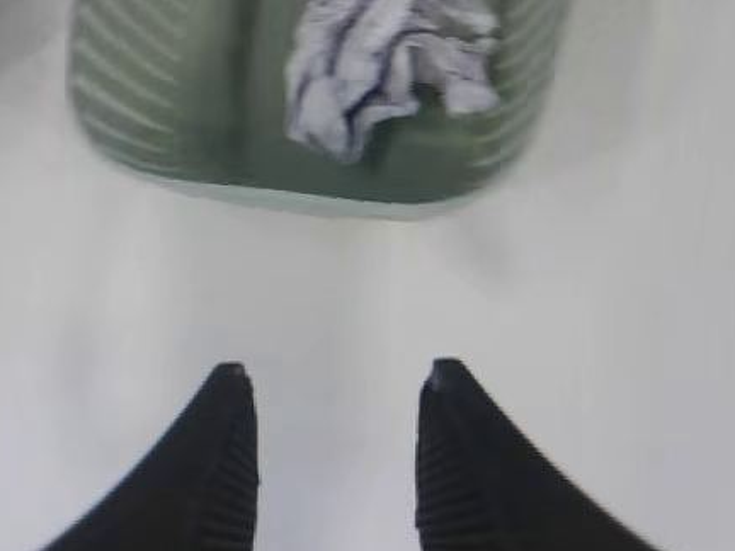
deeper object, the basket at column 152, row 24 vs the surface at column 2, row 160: the surface at column 2, row 160
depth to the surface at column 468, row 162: 319 millimetres
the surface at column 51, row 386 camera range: 334 millimetres
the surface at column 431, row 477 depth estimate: 109 millimetres
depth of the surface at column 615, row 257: 327 millimetres
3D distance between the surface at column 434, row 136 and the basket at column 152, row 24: 116 millimetres
